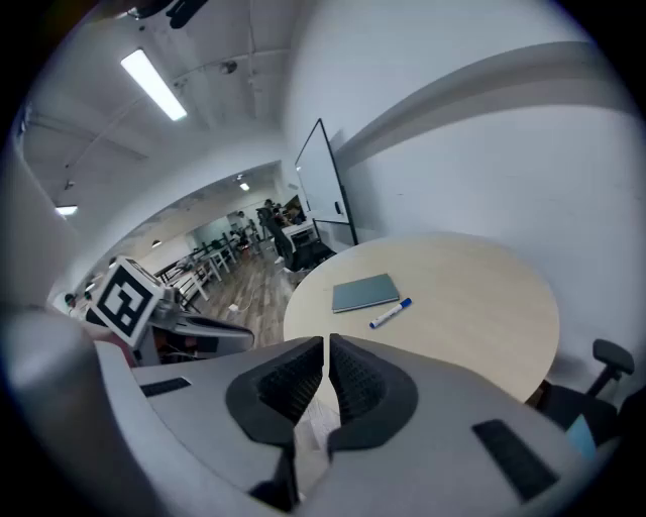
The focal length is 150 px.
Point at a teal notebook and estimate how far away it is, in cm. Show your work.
Location: (365, 293)
Opposite edges: (332, 299), (395, 286)
Apparent size = sqrt((395 - 332)^2 + (299 - 286)^2) = 64 px
Physical size ≈ 24.7 cm
Depth = focal length * physical size / apparent size = 150 * 24.7 / 64 = 57.9 cm
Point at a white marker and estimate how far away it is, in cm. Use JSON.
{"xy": [390, 312], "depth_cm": 43.2}
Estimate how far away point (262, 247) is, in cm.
515.5
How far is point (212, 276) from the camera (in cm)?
424.6
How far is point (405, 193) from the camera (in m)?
1.049
